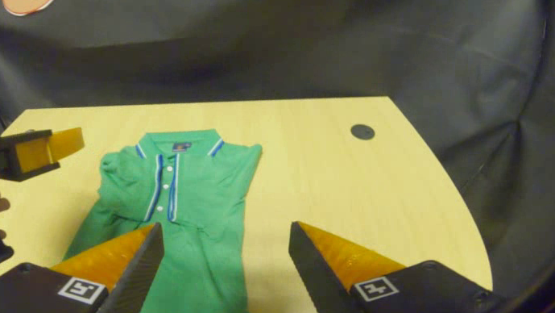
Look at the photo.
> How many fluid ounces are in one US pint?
There are 16 US fluid ounces in one US pint.
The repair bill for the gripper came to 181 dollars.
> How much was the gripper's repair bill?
181 dollars
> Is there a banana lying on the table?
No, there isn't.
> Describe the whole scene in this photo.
A green collared garment lies on the left side of a light wood-coloured table, with dark fabric hanging behind. Black and orange gripper fingers with printed square markers reach in at the bottom, and another orange-tipped gripper part shows at the left edge.
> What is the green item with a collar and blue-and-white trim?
A polo shirt
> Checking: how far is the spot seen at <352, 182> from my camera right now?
17.5 in.
